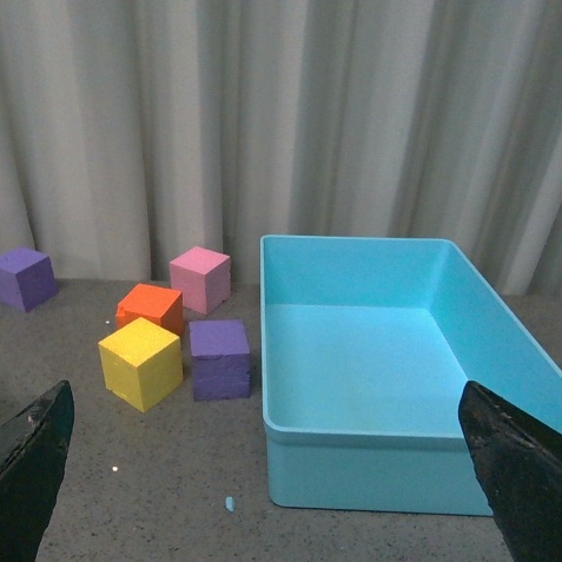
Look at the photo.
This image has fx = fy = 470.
What is the projected distance from the fingertips to the block at (140,356) along the approach direction? (Unit: cm) Round it. To be level with the block at (140,356), the gripper must still advance 29 cm.
Left or right of the claw is the block at (140,356)? To reach the block at (140,356), the hand has to go left.
